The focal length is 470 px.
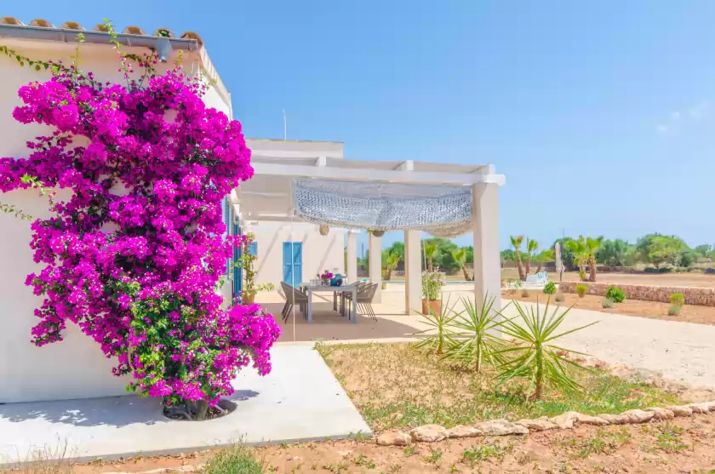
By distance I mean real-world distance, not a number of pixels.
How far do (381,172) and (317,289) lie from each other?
3374mm

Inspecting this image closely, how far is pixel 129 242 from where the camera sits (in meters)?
3.57

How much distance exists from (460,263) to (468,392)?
2626 cm

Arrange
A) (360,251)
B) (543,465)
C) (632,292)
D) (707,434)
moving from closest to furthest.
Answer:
(543,465)
(707,434)
(632,292)
(360,251)

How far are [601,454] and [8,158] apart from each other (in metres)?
4.93

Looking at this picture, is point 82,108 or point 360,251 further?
point 360,251

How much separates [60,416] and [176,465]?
4.82ft

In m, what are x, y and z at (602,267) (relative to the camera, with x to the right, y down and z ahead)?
(21.91, 2.74, 42.47)

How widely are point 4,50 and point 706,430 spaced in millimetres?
6437

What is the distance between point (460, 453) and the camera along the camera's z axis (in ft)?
10.1

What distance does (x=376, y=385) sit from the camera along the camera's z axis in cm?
476

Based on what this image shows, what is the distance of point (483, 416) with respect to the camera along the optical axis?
3812 millimetres

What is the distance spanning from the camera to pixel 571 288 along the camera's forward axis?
19953 millimetres

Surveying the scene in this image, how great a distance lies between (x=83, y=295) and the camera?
3475 millimetres

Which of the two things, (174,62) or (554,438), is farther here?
(174,62)

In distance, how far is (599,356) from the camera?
21.8 feet

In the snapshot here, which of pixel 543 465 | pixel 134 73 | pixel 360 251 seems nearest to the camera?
pixel 543 465

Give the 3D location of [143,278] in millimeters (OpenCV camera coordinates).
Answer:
(-1617, 315, 3582)

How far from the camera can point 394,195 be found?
23.4ft

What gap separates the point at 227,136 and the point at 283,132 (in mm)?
6284

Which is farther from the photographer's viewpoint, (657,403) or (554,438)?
(657,403)

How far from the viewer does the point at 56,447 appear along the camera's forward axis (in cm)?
297

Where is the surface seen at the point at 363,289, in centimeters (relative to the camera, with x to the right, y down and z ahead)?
(12, 113, 1015)
